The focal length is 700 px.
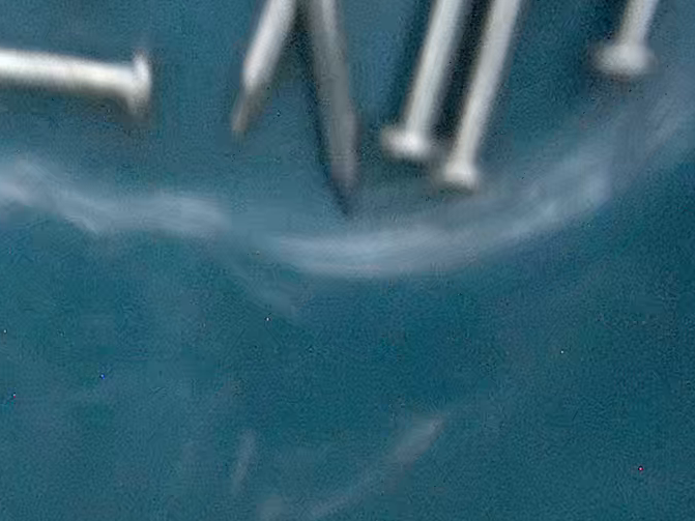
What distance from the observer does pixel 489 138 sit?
0.240 ft

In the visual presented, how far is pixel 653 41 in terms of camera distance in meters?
0.073

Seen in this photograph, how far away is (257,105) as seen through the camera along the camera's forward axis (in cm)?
6.5

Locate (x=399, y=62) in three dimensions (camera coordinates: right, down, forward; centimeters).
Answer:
(0.4, -1.7, 6.8)

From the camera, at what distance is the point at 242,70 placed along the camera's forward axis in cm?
6.4

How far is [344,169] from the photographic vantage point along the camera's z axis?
0.229ft

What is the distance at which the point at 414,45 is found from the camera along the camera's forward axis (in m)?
0.068

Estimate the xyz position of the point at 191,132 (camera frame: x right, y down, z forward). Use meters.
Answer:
(-0.015, -0.011, 0.065)

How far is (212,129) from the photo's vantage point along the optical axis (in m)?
0.065

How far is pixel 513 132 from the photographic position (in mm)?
73

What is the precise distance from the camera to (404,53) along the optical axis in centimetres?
6.8
